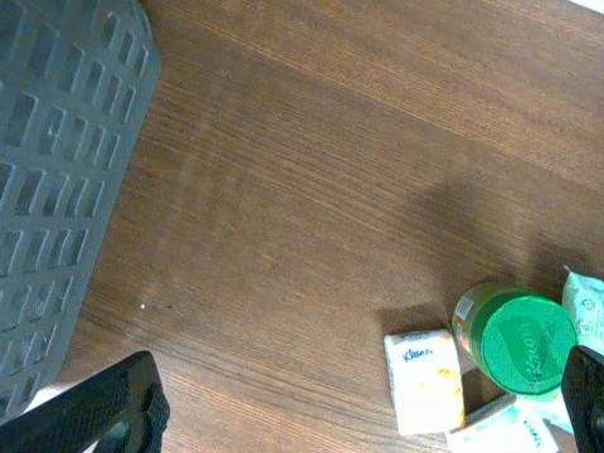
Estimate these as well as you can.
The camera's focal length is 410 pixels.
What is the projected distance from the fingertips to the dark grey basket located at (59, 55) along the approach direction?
0.164 m
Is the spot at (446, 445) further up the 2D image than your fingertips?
no
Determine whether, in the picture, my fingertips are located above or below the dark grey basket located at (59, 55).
below
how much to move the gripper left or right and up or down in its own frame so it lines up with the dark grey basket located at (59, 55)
left by 0.163 m and up by 0.059 m
